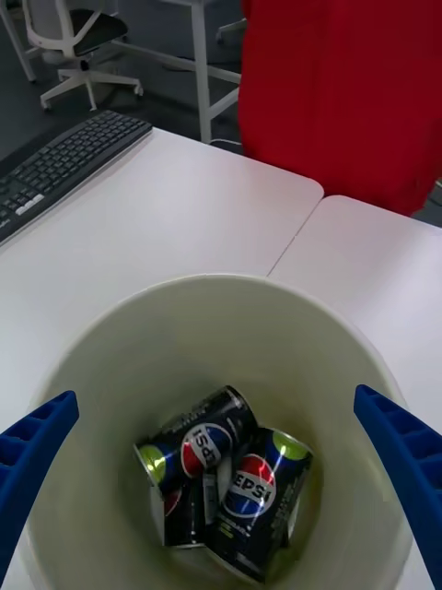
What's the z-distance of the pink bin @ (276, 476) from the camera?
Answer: No pink bin in view.
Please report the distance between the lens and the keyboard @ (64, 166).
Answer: About 68.5 cm.
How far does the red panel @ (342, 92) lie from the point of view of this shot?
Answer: About 55.1 cm.
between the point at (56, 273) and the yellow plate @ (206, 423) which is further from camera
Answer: Not in view.
